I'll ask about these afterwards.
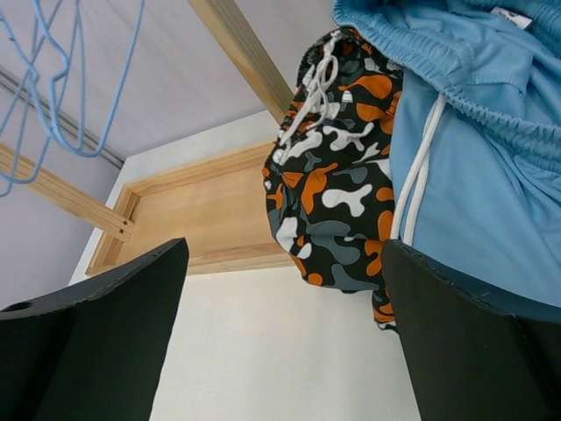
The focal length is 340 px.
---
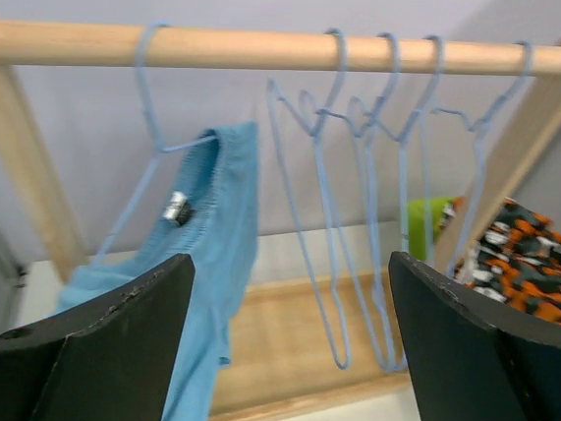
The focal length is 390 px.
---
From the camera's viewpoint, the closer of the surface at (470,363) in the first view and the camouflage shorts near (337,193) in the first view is the surface at (470,363) in the first view.
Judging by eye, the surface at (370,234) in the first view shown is 26.4 cm from the camera.
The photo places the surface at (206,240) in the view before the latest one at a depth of 67.2 cm.
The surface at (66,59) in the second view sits 26.4 cm from the camera.
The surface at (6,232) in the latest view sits 73.3 cm from the camera.
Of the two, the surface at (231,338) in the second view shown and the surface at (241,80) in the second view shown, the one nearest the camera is the surface at (241,80) in the second view shown.
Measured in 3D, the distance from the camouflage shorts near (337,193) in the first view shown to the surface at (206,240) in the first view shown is 44.7 cm.
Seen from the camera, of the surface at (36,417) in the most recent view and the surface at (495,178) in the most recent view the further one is the surface at (495,178) in the most recent view.
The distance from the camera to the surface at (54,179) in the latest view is 34.2 cm.
